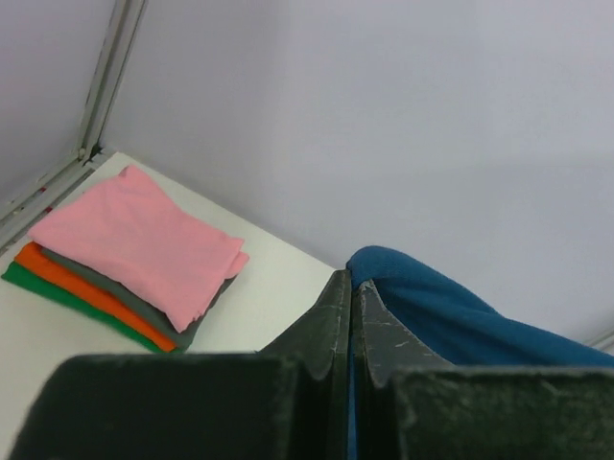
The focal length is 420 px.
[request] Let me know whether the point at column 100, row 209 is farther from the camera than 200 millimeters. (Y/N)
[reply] Y
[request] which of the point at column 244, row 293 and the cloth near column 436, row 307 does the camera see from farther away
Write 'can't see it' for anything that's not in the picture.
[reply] point at column 244, row 293
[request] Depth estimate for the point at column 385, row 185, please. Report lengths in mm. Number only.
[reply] 795
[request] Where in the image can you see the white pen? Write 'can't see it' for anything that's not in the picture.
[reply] can't see it
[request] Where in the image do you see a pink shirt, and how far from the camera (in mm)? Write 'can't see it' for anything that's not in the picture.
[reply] column 143, row 244, 599 millimeters
